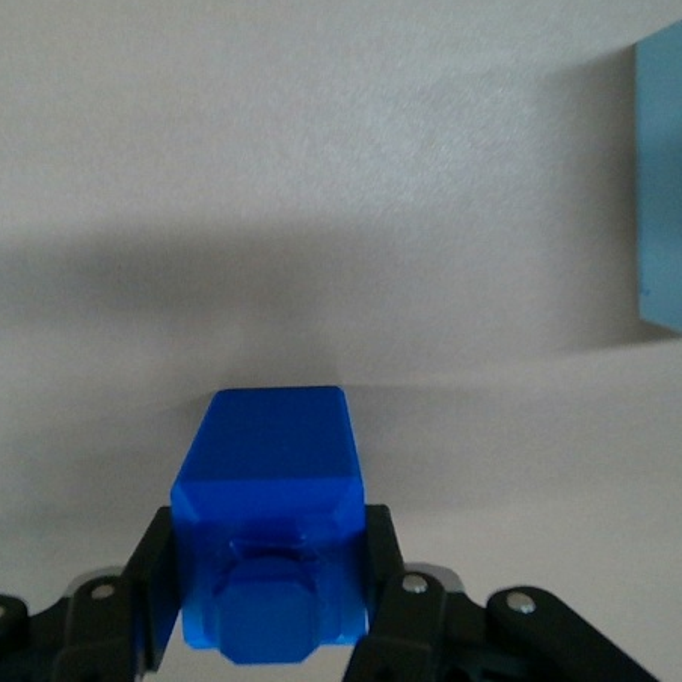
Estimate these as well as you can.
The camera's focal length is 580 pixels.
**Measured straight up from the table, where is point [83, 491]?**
0 mm

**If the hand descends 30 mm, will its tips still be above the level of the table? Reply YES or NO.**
YES

